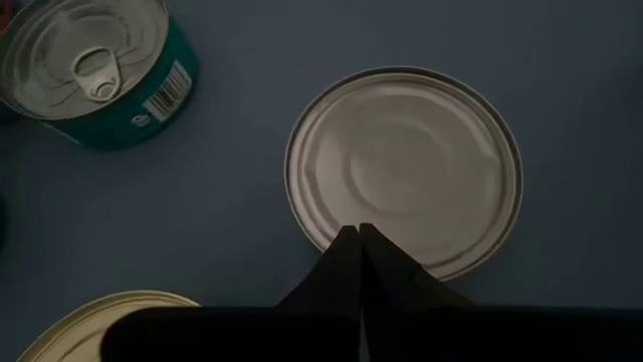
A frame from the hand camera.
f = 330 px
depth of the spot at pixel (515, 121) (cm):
15.7
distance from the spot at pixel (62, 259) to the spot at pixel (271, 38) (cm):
15.4
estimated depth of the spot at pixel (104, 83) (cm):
14.2
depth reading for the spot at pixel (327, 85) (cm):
17.2
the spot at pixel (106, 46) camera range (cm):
14.8
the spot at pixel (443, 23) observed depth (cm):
17.8
